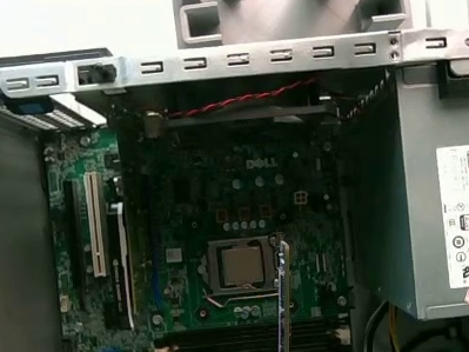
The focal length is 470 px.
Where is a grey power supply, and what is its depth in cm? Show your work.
Pixel: (456, 213)
Edges: (441, 99), (465, 313)
Apparent size = sqrt((465 - 441)^2 + (313 - 99)^2) = 215 px
Actual size: about 11.8 cm
Depth = focal length * actual size / apparent size = 470 * 11.8 / 215 = 25.8 cm
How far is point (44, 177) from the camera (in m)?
0.39
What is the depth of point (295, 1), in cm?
40.2
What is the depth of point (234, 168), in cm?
39.3
